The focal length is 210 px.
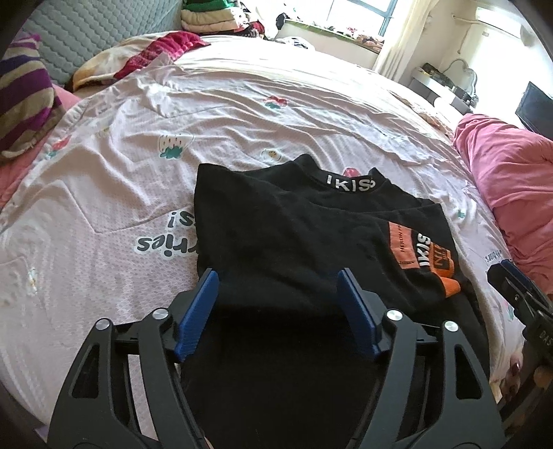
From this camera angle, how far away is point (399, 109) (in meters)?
0.703

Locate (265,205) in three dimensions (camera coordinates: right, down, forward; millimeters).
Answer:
(-10, -15, 212)

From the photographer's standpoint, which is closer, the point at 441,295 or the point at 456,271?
the point at 441,295

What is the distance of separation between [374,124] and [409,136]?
135 mm

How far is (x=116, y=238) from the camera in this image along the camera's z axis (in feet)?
0.594

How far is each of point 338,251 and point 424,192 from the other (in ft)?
0.950

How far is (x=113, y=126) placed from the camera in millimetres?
254

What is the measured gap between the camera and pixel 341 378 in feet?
0.448

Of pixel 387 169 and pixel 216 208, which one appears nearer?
pixel 216 208

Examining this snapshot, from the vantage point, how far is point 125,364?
54mm

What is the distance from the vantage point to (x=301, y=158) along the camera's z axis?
291 mm

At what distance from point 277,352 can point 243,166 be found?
0.755ft

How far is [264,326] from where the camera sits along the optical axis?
155mm

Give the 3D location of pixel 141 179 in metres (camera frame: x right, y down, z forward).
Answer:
(-0.176, -0.054, 0.236)

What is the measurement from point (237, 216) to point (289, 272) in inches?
2.86

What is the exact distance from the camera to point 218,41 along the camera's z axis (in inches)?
35.92

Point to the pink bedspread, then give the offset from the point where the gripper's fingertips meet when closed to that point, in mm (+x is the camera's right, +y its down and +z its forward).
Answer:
(104, 193), offset (-219, -69, 75)

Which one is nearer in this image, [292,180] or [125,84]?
[292,180]
